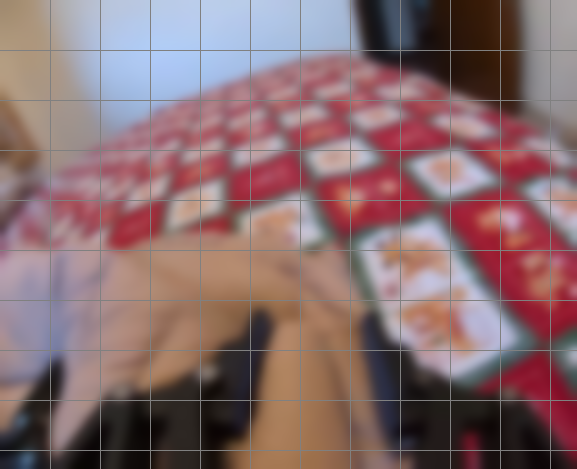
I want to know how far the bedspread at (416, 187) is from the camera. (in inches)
10.7 in
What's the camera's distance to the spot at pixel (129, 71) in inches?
61.7 in
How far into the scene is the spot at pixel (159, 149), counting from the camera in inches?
24.8 in
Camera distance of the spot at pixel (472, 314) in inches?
6.2 in
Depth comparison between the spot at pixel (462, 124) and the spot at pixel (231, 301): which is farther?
the spot at pixel (462, 124)
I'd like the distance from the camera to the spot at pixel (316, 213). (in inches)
11.1 in
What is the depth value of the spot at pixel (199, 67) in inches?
67.2 in
